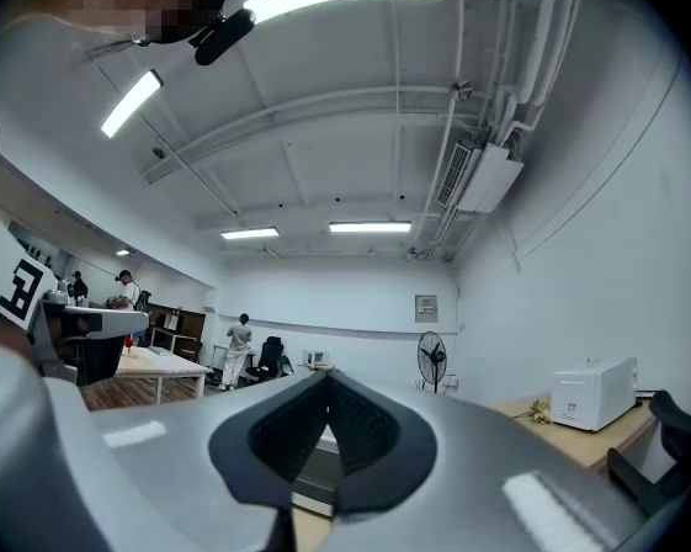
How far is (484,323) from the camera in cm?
259.7

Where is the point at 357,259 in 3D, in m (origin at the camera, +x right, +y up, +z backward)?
(0.286, 0.382, -4.239)

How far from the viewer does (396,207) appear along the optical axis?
3112 mm

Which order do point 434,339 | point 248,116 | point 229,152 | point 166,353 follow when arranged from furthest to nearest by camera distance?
point 434,339
point 229,152
point 248,116
point 166,353

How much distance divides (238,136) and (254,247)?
9.210ft

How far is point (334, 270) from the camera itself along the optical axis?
13.831 ft

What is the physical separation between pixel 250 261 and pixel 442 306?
4775 millimetres

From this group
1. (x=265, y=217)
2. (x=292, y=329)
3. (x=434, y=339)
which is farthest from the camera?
(x=292, y=329)

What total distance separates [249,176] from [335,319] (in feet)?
10.392

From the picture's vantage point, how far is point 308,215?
3.372 meters

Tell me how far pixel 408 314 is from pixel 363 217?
214.4cm

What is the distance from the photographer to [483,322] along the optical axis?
8.647ft

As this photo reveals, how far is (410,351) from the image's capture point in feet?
11.513

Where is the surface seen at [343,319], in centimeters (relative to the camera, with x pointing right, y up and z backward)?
(-4.6, -92.5, -384.2)

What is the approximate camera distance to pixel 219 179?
2533 mm

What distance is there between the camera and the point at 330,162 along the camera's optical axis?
236.5 cm

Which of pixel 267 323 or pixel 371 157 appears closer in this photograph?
pixel 371 157

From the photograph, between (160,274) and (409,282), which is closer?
(409,282)

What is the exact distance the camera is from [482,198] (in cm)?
197.2

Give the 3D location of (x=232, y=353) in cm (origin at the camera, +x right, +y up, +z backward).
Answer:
(-214.5, -148.8, -299.8)

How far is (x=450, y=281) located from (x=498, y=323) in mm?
1658

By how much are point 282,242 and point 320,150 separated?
238.9cm

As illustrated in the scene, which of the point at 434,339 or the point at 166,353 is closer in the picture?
the point at 166,353
